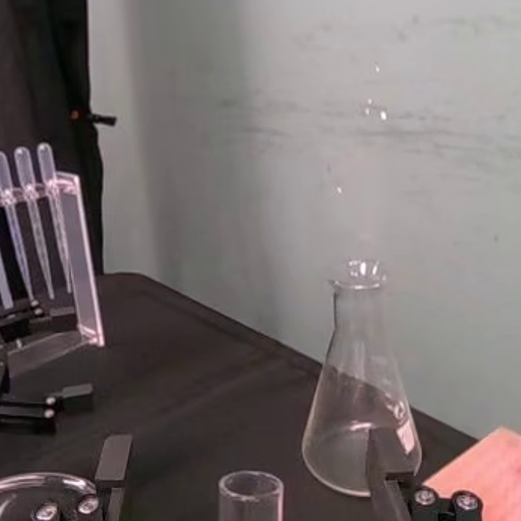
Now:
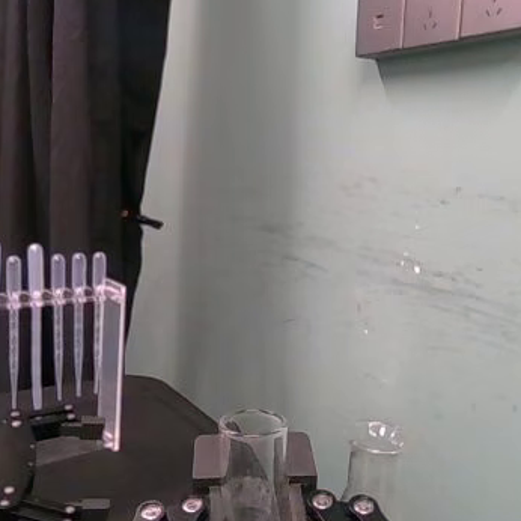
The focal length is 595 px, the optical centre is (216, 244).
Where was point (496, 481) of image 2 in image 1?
[483, 312]
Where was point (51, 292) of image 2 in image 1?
out of view
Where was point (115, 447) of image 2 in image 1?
[100, 343]
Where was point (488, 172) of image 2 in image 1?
out of view
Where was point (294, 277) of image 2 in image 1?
[259, 149]
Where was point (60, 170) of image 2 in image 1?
out of view
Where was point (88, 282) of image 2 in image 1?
[37, 178]
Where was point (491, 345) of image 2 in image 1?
[467, 179]
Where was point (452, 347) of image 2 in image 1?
[427, 188]
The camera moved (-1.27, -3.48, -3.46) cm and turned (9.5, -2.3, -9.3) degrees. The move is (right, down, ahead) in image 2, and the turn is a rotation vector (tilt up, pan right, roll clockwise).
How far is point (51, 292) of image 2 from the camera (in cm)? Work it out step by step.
In image 1: out of view, so can't triangulate
Depth by eye ≈ 62.8 cm
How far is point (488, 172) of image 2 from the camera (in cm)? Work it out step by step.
In image 1: out of view, so can't triangulate
Depth by eye ≈ 72.4 cm
